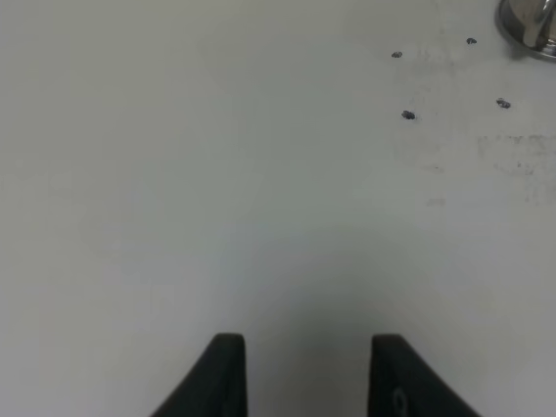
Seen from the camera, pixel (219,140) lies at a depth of 42.3cm.
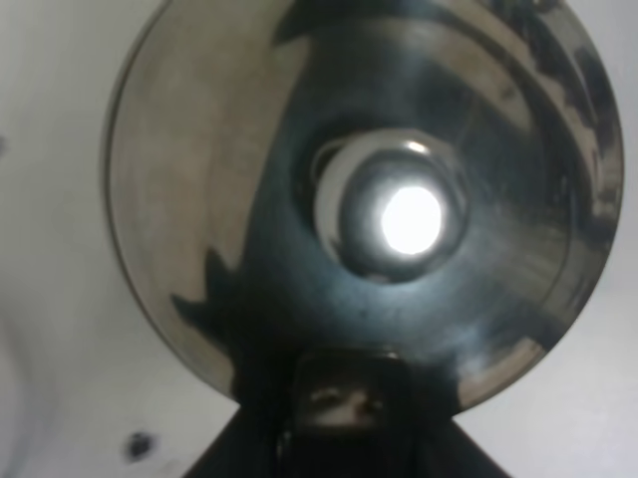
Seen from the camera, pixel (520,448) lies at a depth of 19.9cm.
